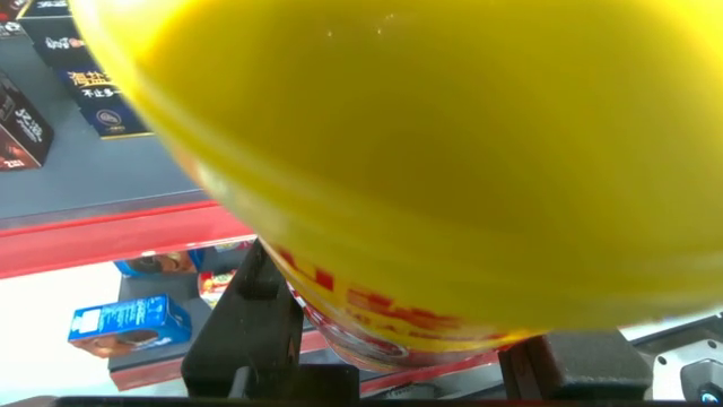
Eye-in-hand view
How far does the camera sit from pixel (x=34, y=129) in centimeters? No need to be exact.
Answer:
That's 28 cm.
How far is pixel (x=93, y=145) from where the picture was taken in centimeters? No need to be exact.
Answer:
It's roughly 29 cm from the lens.
If I'm looking through this camera, how far away is pixel (x=183, y=199) in centimeters? No need to be exact.
Answer:
That's 27 cm.
camera to pixel (x=164, y=334) distance pls
[centimeters] No need to be exact.
Answer:
Somewhere near 56 cm.
At what distance from the camera does pixel (x=35, y=132) appear in centimeters? No need to be exact.
Answer:
Roughly 28 cm.
